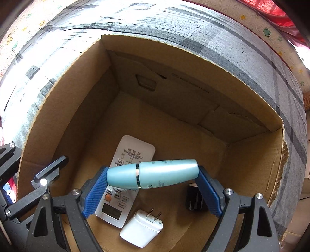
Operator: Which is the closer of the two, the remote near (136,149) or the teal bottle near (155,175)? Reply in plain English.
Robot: In this photo, of the remote near (136,149) and the teal bottle near (155,175), the one closer to the camera is the teal bottle.
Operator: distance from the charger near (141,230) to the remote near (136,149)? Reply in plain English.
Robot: A string stretched from the charger near (141,230) to the remote near (136,149) would measure 11.0 cm.
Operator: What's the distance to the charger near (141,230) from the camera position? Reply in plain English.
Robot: The depth of the charger near (141,230) is 11.7 cm.
